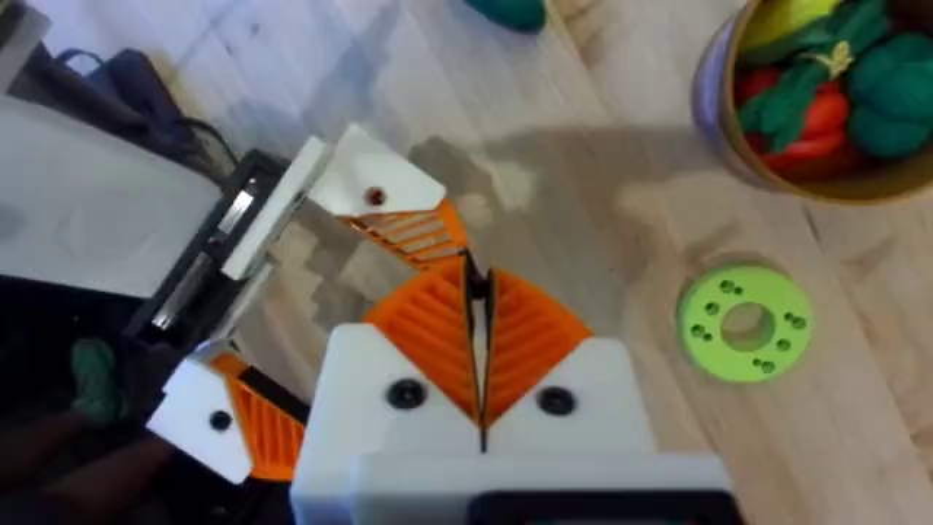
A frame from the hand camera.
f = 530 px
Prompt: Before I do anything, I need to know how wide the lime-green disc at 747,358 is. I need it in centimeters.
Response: 9.2 cm

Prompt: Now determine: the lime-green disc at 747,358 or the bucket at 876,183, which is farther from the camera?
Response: The lime-green disc

